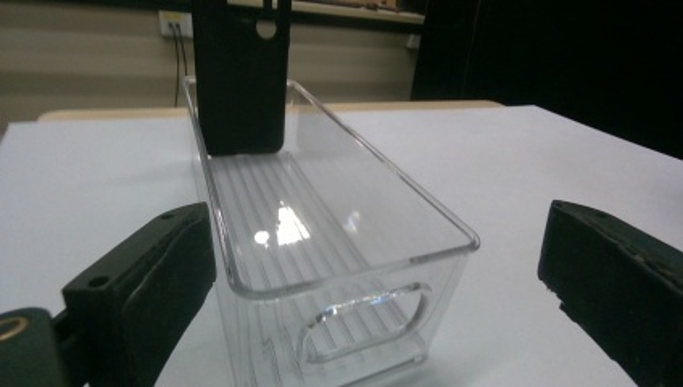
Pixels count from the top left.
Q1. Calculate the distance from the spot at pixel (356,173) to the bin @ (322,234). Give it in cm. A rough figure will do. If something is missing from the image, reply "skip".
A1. Looks like 6 centimetres.

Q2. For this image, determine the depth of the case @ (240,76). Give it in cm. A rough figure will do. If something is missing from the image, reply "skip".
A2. The depth is 31 centimetres.

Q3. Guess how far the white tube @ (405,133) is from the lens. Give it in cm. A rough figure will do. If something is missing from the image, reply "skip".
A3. skip

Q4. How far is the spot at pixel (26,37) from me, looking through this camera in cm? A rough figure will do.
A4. Roughly 110 centimetres from the viewpoint.

